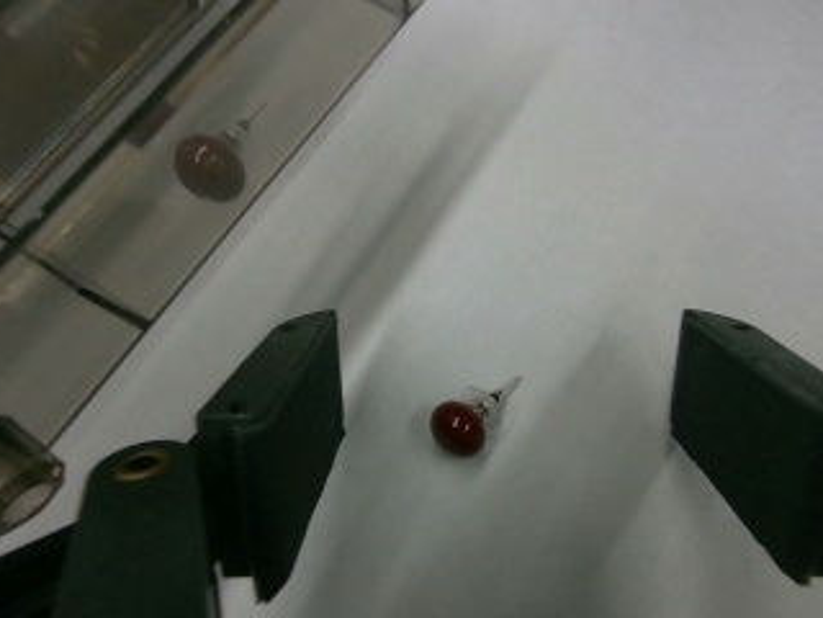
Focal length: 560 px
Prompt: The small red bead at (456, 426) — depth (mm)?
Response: Roughly 104 millimeters

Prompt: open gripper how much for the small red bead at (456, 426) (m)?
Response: Roughly 0.010 meters

